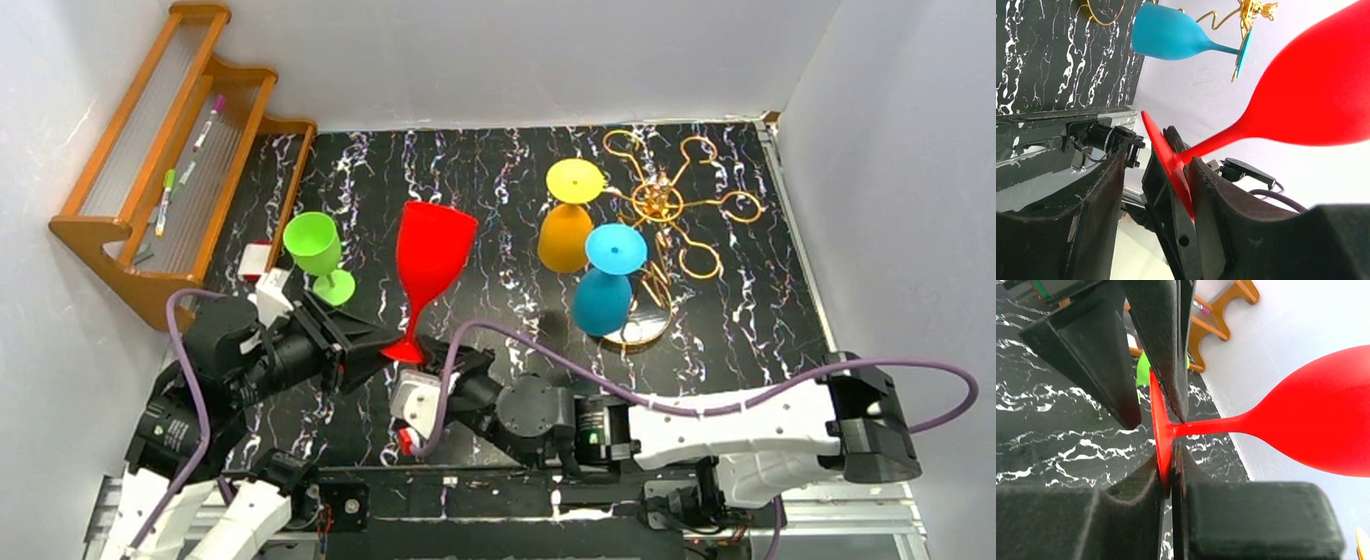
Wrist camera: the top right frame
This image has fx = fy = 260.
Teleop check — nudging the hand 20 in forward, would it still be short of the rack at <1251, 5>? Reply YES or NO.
NO.

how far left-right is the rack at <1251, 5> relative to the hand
Right by 15 cm.

